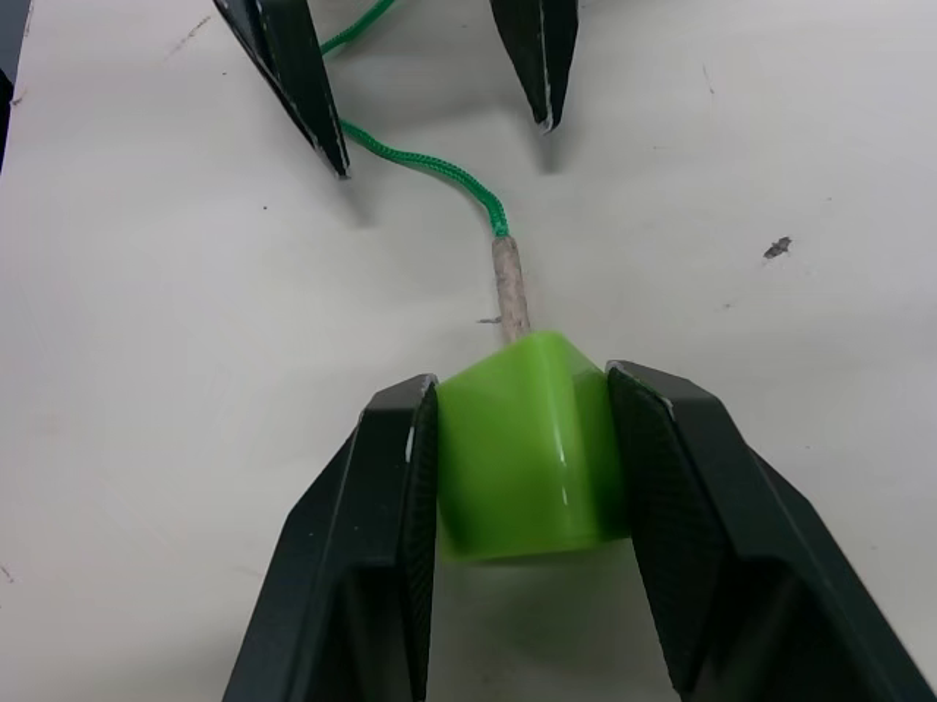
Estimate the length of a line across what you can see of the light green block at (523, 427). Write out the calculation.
True span ~ 2.9 cm
Edges: (514, 343), (537, 555)
Span in pixels = sqrt((537 - 514)**2 + (555 - 343)**2) = 213 px
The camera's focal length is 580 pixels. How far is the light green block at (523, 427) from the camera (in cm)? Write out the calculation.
Depth = focal length * true span / span in pixels = 580 * 2.9 / 213 = 7.9 cm
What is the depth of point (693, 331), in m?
0.107
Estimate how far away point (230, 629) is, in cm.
8.8
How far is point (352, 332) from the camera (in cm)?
10.9
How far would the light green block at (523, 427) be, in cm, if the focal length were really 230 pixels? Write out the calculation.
Depth = focal length * true span / span in pixels = 230 * 2.9 / 213 = 3.1 cm
